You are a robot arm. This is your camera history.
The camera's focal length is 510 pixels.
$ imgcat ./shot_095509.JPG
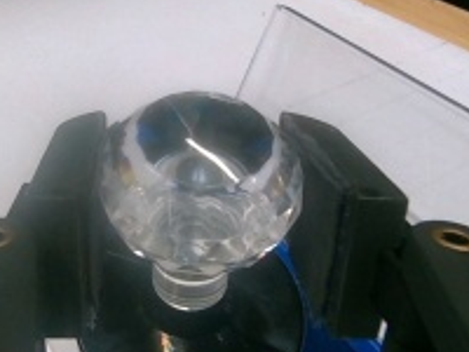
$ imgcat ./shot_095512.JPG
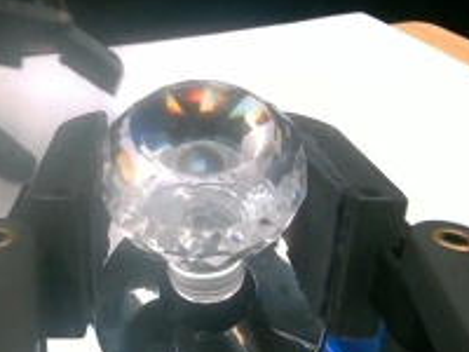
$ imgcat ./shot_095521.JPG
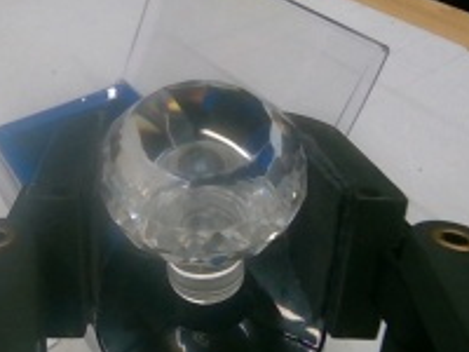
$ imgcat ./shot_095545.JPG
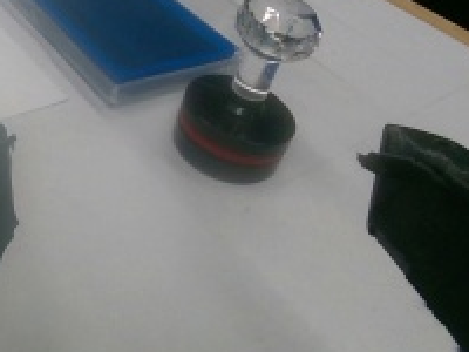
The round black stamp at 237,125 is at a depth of 22 cm.
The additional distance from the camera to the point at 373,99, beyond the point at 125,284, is 15 cm.
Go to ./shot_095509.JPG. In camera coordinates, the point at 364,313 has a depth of 9 cm.
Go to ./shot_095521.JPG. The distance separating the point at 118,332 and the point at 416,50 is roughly 35 cm.
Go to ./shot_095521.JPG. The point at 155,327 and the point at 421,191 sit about 21 cm from each other.
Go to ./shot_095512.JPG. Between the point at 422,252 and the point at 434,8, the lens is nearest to the point at 422,252.
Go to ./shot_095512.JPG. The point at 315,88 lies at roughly 46 cm from the camera.
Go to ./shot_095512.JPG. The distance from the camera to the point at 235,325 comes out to 9 cm.
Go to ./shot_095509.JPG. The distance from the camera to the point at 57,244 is 7 cm.
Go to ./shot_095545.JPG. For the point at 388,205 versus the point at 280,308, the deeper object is the point at 280,308.
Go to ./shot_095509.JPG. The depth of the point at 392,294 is 8 cm.
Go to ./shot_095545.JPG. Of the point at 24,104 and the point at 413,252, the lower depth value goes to the point at 413,252.
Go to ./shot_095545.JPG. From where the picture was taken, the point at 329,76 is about 33 cm away.
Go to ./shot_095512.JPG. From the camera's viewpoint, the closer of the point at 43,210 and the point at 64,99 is the point at 43,210.
